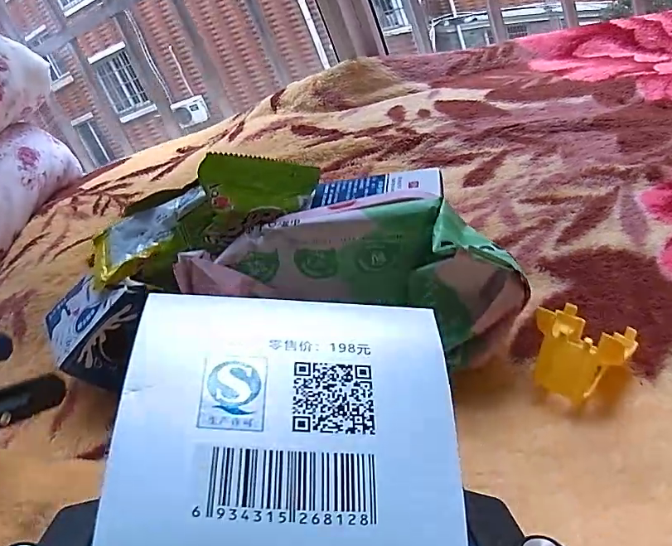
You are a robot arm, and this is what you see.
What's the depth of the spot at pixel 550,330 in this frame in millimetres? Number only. 212
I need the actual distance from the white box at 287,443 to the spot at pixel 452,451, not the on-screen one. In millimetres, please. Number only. 30
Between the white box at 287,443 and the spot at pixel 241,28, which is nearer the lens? white box at 287,443
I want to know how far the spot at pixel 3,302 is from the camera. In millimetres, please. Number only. 430
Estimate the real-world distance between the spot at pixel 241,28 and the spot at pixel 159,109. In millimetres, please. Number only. 211
